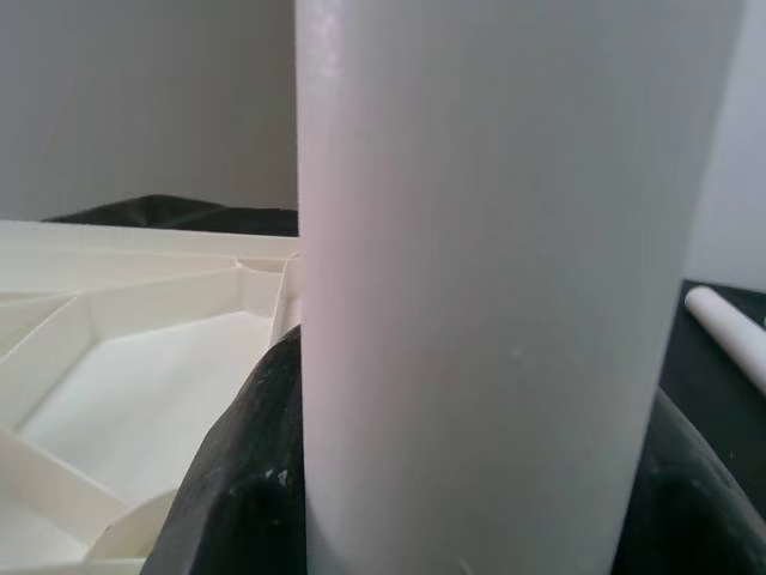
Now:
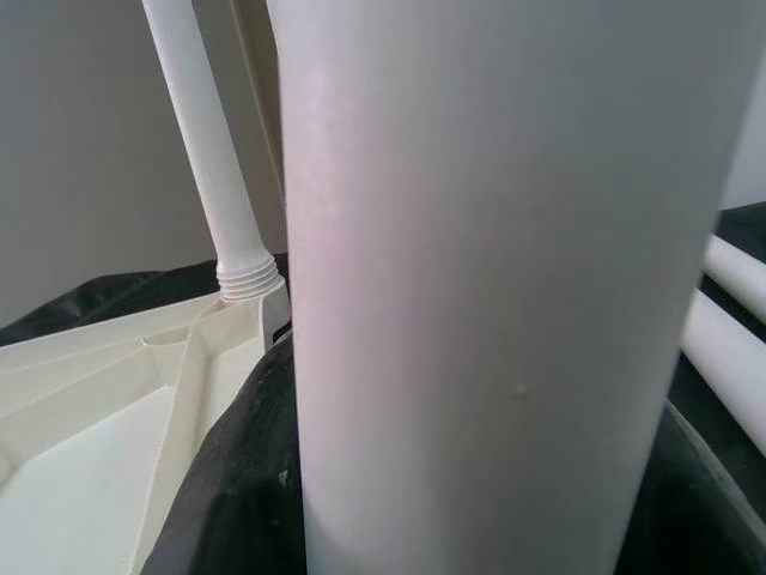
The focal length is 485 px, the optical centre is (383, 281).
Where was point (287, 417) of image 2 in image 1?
on the gripper
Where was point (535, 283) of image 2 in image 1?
out of view
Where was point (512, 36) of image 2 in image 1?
out of view
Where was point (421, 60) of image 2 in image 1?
out of view
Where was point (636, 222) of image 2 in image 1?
out of view
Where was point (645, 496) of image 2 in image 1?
on the gripper
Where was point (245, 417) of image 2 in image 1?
on the gripper
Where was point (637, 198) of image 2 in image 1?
out of view
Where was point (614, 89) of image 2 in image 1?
out of view
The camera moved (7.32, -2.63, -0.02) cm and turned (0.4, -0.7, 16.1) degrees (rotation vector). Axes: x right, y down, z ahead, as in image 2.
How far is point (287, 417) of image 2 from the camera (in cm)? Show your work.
Same point in image 1: it moves with the camera, so can't triangulate
Depth by eye ≈ 6.4 cm
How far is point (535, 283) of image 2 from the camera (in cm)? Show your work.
Same point in image 1: out of view, so can't triangulate
Depth by eye ≈ 5.1 cm
